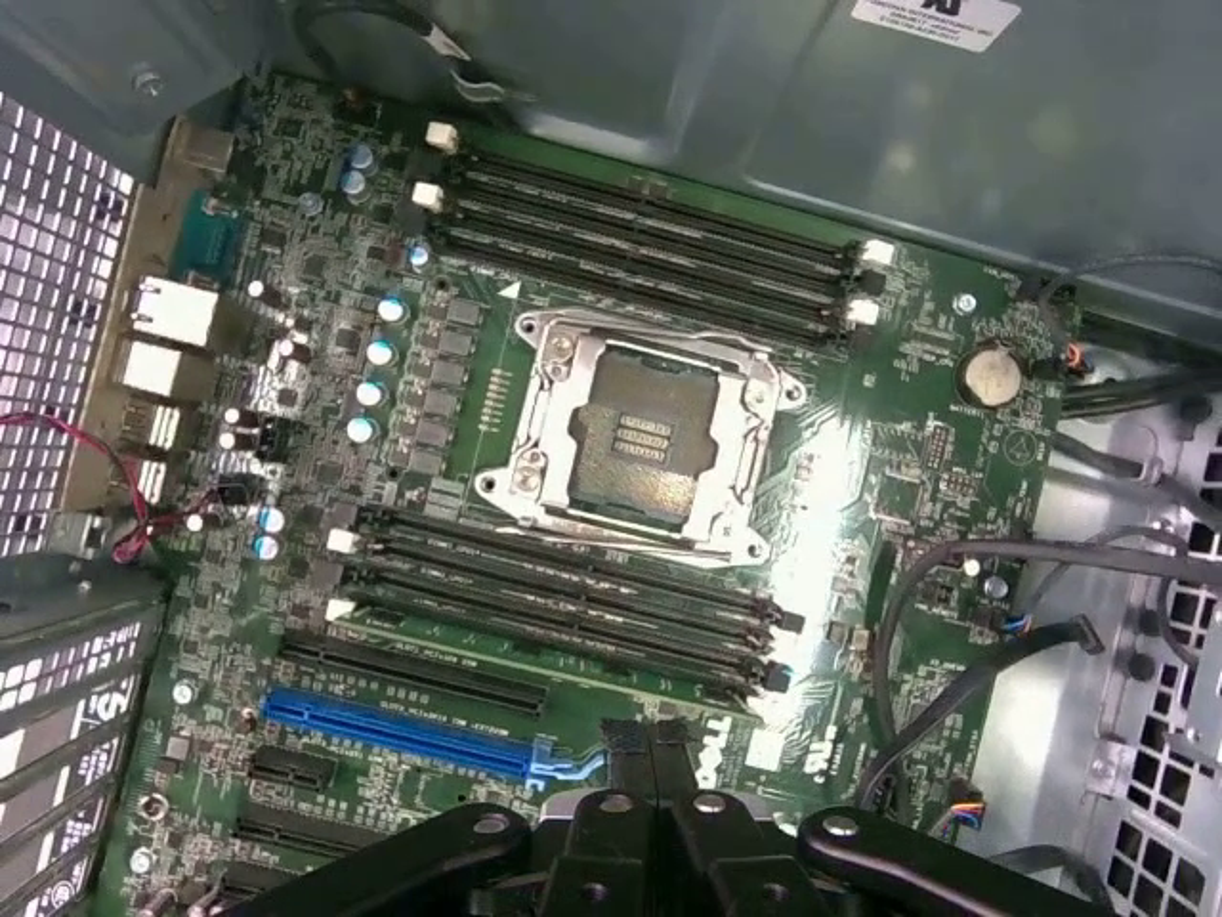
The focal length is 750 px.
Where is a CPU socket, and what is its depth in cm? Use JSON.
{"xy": [646, 419], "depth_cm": 25.8}
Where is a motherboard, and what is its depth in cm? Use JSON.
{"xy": [583, 440], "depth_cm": 25.6}
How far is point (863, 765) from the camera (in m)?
0.262
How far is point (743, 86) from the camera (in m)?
0.201
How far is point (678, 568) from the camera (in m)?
0.259
